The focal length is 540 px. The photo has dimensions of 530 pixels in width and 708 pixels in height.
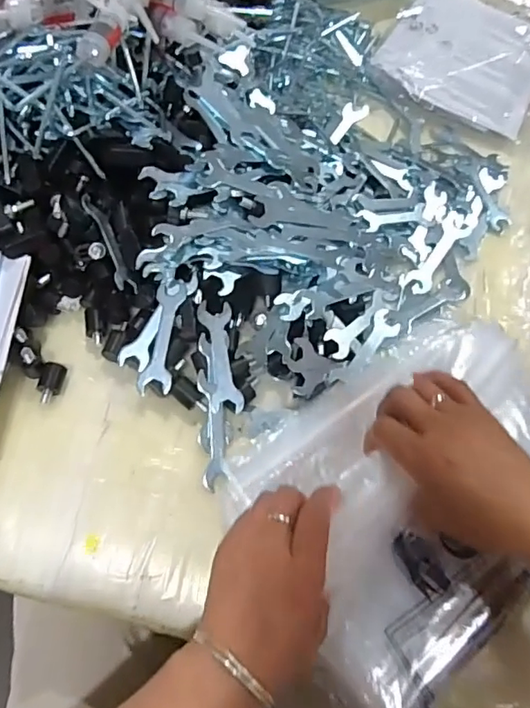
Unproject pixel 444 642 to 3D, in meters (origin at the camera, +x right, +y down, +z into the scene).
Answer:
(0.122, 0.195, 0.404)

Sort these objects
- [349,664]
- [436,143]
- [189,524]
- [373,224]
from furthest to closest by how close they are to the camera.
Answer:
[436,143]
[373,224]
[189,524]
[349,664]

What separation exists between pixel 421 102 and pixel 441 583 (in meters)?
0.494

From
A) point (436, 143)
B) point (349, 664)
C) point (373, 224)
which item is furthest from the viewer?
point (436, 143)

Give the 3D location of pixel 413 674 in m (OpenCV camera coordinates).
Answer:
(0.098, 0.210, 0.392)

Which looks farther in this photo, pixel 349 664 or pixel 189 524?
pixel 189 524

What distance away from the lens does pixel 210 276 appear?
1.501 feet

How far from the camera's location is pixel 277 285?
18.53 inches

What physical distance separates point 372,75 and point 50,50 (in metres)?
0.366

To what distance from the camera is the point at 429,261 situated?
53.7 cm

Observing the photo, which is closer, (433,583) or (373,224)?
(433,583)

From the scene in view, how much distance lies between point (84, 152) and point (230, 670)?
0.403 meters

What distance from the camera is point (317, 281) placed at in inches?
18.56

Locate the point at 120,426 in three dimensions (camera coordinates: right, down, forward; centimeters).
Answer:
(-12.0, 5.8, 44.9)

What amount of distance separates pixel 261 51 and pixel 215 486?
1.618 feet

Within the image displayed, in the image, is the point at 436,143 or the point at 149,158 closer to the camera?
the point at 149,158

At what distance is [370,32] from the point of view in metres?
0.665

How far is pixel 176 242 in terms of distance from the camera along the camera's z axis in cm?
45.6

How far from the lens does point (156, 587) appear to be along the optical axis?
0.411m

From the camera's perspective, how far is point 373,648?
392mm

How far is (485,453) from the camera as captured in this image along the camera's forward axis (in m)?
0.360

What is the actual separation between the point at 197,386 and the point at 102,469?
0.322 feet

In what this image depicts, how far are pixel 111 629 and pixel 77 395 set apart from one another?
206mm
